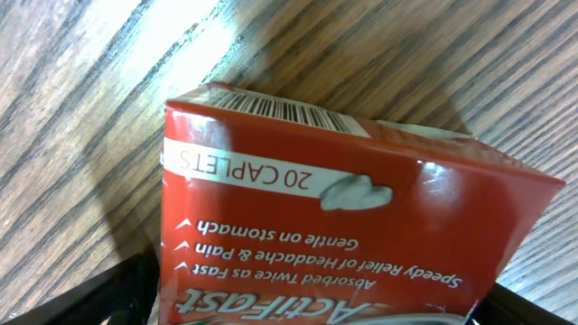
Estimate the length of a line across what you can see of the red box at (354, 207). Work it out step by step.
Real size ≈ 7.3 cm
Opposite edges: (164, 203), (543, 211)
Size in the image = sqrt((543 - 164)^2 + (211 - 203)^2) = 379 px
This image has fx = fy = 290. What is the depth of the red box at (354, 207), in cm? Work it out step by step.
Depth = focal length * real size / size in the image = 290 * 7.3 / 379 = 5.6 cm
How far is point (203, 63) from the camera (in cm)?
7.0
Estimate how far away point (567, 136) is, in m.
0.078
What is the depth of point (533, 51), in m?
0.069
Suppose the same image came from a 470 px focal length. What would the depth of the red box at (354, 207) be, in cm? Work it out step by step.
Depth = focal length * real size / size in the image = 470 * 7.3 / 379 = 9.1 cm
